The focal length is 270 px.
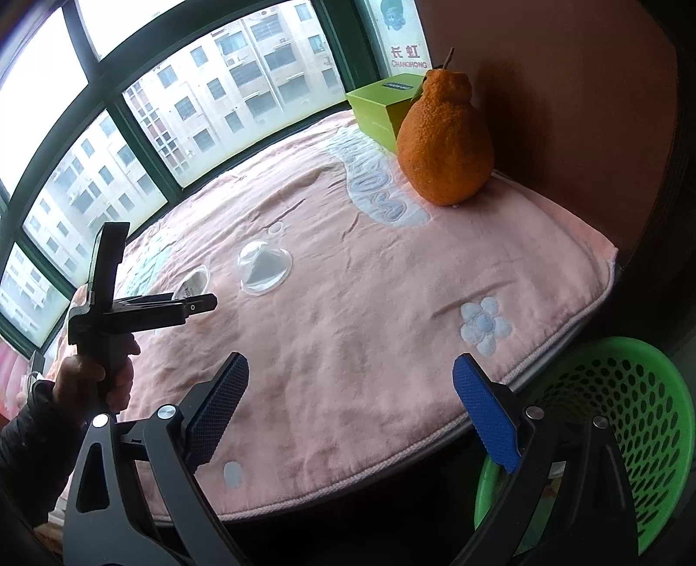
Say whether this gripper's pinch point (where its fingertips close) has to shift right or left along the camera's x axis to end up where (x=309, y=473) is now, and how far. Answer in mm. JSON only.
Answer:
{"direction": "left", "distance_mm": 30}

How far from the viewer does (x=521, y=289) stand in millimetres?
184

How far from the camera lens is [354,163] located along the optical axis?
0.41m

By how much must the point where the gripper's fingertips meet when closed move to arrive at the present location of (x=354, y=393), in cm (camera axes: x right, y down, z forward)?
(0.2, 4.4, 5.1)

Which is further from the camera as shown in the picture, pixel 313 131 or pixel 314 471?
pixel 313 131

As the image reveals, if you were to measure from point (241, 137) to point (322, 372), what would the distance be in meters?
0.70

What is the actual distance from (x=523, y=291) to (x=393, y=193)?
0.653 ft

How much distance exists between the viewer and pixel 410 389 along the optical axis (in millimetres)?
170

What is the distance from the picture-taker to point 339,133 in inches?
20.70

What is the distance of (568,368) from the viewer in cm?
19.0

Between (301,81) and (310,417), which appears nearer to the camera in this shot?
(310,417)

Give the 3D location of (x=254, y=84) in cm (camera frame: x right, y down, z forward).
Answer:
(-25.8, -52.7, 54.2)

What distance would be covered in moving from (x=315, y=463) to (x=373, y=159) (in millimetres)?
390

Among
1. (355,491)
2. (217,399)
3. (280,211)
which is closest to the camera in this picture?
(217,399)

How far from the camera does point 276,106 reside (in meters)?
0.61

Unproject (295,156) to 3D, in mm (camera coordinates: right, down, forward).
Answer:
(-115, -263, 512)

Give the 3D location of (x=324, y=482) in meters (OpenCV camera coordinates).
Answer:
(-0.018, 0.136, 0.144)

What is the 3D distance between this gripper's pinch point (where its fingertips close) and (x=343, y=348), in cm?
8.0

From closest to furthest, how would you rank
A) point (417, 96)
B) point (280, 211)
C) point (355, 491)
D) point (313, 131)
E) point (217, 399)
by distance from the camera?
point (217, 399)
point (355, 491)
point (417, 96)
point (280, 211)
point (313, 131)

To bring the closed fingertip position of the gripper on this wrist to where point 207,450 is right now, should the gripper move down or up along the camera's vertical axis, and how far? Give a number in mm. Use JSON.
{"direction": "down", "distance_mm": 19}

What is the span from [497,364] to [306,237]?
9.71 inches

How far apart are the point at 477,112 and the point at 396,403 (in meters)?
0.27

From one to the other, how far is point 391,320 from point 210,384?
0.15 m

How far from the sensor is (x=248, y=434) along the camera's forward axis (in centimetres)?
18.2

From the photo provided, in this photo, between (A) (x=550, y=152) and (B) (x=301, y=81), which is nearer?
(A) (x=550, y=152)

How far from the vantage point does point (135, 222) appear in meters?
0.62

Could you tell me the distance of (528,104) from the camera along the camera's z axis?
0.17 metres
